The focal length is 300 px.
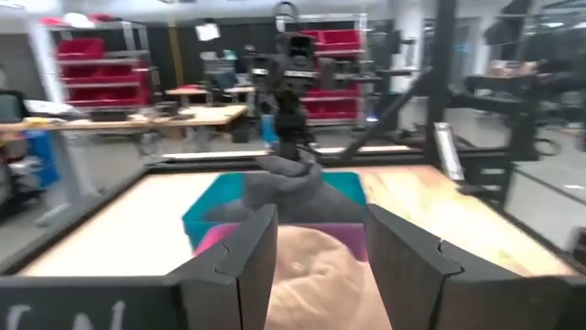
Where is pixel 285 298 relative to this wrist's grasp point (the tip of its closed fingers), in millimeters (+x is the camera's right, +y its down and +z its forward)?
(-19, 89, 138)

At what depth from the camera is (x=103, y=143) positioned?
4827 mm

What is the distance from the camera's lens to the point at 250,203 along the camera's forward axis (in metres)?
0.380

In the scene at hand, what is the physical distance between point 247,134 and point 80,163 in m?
1.773

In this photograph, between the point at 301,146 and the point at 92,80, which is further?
the point at 92,80

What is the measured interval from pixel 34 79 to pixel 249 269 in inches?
244.19

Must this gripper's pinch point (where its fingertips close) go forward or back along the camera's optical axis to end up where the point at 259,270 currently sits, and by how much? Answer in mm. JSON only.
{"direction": "back", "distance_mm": 35}

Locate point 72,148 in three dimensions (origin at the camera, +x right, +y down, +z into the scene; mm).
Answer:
(-2125, -195, 2802)

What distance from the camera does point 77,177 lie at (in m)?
2.855

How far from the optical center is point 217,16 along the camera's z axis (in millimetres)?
4949

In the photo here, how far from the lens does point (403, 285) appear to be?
0.077 meters

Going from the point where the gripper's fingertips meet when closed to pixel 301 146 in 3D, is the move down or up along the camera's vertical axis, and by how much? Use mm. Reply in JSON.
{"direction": "up", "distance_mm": 77}

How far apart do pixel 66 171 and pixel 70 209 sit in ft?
1.193

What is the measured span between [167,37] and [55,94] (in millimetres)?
1990

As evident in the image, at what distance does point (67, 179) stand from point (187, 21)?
3321 mm

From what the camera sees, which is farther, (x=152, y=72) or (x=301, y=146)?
(x=152, y=72)

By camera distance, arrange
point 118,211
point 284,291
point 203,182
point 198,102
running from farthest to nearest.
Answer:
point 198,102 → point 203,182 → point 118,211 → point 284,291

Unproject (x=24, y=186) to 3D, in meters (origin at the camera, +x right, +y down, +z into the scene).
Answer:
(-2.679, 0.179, 2.899)

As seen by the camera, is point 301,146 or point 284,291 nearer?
point 284,291

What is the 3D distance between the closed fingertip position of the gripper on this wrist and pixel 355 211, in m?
0.316

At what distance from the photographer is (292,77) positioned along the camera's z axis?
0.575 m

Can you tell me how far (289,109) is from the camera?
707 millimetres

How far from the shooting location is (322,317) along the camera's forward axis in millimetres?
241

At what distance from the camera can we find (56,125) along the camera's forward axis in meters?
2.155

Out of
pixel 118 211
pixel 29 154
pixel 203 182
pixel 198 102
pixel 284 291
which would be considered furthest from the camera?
pixel 198 102

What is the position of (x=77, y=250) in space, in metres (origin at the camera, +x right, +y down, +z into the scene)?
(-0.336, 0.127, 0.453)

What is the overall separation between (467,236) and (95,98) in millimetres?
5799
